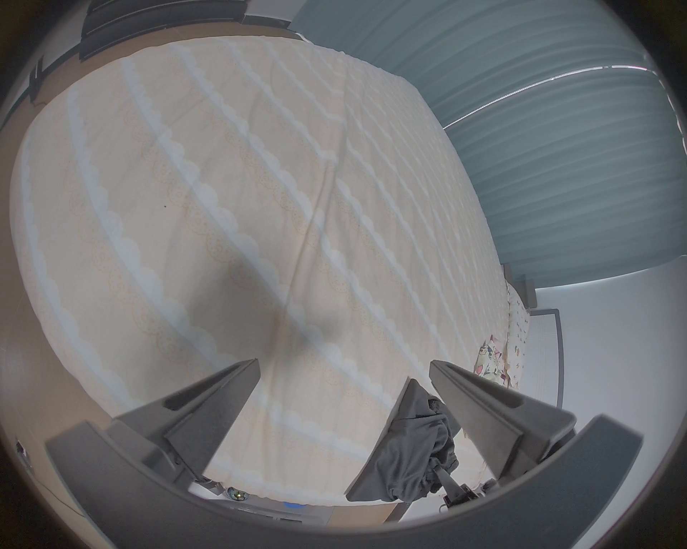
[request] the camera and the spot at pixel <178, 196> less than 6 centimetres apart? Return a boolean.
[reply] false
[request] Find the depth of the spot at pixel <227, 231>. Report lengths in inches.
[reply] 5.2 inches.
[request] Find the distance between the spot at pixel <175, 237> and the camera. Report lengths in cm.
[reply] About 10.7 centimetres from the camera.
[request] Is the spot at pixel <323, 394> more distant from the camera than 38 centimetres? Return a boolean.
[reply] false
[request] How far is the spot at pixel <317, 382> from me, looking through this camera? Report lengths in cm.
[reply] Roughly 16.2 centimetres from the viewpoint.
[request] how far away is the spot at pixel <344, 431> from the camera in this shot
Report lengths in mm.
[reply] 168 millimetres from the camera.
